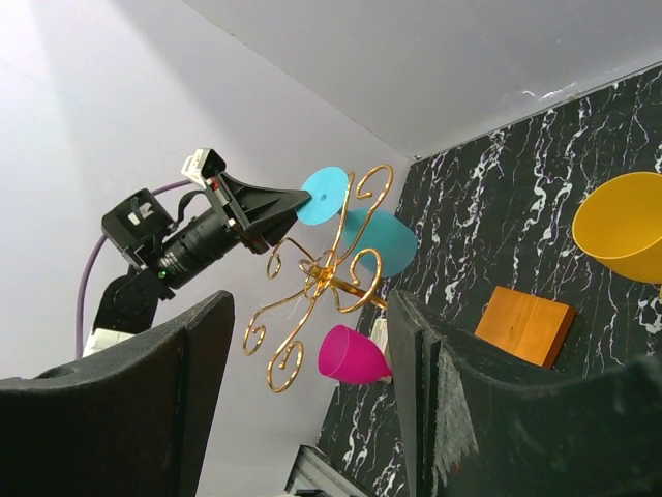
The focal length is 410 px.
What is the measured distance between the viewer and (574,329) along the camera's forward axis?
1.643ft

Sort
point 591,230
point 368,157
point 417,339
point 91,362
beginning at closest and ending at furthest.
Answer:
point 91,362, point 417,339, point 591,230, point 368,157

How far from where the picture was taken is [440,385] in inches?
3.35

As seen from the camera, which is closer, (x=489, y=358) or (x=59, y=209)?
(x=489, y=358)

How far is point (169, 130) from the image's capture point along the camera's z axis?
783mm

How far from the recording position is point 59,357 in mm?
678

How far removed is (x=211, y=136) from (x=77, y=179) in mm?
257

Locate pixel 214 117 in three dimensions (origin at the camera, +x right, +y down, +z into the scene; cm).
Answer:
(-23.9, -27.5, 82.6)

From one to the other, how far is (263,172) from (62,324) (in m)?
0.466

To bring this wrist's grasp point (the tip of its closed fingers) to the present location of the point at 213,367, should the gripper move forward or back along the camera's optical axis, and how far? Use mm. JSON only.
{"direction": "back", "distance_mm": 30}

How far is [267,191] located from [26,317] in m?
0.489

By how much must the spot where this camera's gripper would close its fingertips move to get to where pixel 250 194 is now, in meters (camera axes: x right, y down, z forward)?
(-0.090, -0.087, 0.345)

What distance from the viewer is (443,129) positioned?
905mm

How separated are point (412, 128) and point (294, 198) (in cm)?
56.1

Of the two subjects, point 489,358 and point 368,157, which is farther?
point 368,157

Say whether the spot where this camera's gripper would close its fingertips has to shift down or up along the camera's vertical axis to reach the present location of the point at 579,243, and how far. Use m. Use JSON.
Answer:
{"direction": "up", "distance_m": 0.024}

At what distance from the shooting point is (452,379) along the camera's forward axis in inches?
3.03

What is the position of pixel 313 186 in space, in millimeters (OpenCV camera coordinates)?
(-21, -77, 482)

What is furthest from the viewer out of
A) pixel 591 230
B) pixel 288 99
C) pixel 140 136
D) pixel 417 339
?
pixel 288 99

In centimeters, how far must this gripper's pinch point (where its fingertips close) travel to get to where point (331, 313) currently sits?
77.9

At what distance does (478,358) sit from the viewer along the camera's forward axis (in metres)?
0.082

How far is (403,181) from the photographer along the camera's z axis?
40.93 inches

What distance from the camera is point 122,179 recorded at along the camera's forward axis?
740mm

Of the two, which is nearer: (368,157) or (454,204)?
(454,204)

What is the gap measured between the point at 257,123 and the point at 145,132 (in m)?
0.225

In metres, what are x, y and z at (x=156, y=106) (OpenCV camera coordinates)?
(-0.336, -0.280, 0.774)

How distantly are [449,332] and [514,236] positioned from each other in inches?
23.98
